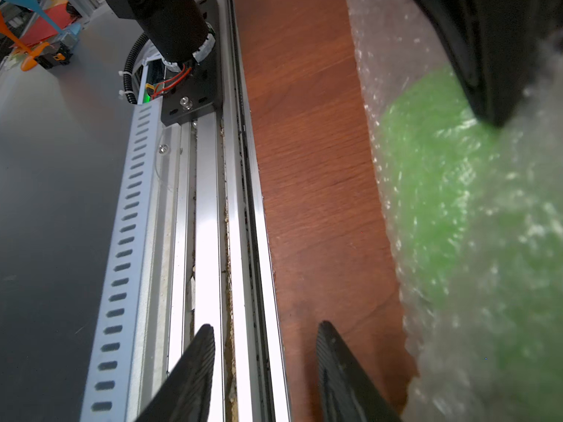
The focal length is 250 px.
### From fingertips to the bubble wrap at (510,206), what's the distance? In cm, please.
8.5 cm

